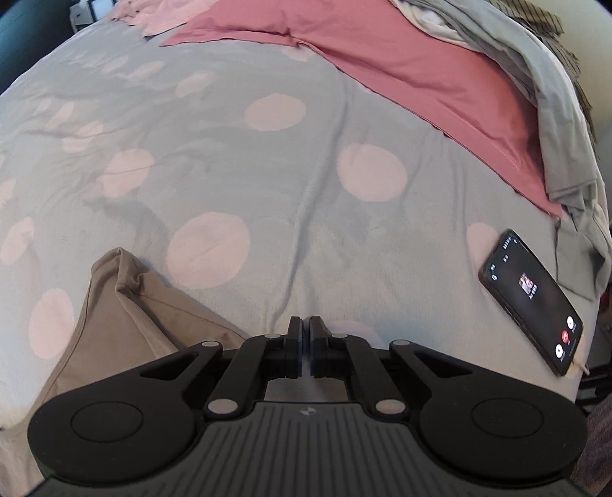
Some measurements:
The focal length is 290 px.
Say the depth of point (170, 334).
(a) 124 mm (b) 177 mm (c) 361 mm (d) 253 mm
b

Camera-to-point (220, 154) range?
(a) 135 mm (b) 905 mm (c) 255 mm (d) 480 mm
c

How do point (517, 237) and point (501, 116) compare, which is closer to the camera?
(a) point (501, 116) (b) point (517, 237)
b

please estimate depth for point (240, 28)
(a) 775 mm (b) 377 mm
b

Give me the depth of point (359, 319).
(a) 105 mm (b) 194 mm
b

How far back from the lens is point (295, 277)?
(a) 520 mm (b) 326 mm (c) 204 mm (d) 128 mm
c

